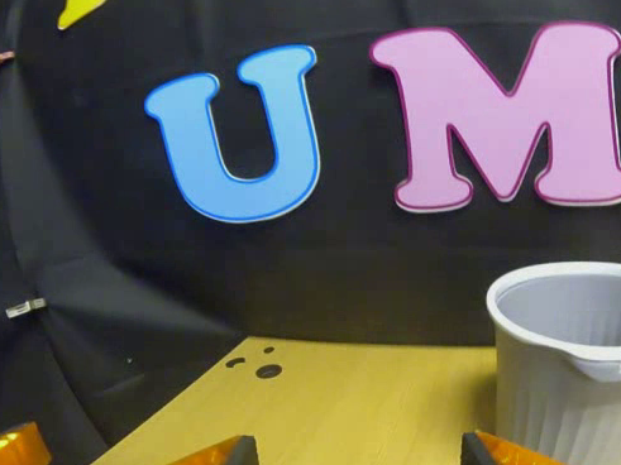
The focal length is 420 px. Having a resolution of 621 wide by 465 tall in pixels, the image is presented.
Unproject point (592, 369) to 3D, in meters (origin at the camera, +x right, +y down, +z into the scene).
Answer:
(0.184, 0.098, 0.203)

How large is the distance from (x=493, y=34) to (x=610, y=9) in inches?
7.52

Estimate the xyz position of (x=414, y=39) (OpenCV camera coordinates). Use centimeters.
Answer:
(12.9, -29.6, 47.2)

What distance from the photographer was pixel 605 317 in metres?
0.347

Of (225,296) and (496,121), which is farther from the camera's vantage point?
(225,296)

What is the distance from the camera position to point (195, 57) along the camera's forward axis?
0.575 metres

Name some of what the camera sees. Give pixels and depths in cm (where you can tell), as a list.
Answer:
- desktop (347, 412)
- ribbed grey garbage bin (593, 362): 20.2 cm

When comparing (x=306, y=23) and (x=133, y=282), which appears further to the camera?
(x=133, y=282)

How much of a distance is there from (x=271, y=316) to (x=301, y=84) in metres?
0.440

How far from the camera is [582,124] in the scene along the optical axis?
0.429 meters

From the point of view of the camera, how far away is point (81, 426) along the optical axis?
634 mm

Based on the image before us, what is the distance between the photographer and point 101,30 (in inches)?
23.78

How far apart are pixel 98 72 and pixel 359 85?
49.6 cm

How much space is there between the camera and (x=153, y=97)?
614 millimetres

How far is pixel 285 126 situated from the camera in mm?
573

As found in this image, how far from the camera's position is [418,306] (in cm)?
59.6

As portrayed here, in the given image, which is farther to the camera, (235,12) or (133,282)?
(133,282)

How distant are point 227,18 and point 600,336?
0.704 metres
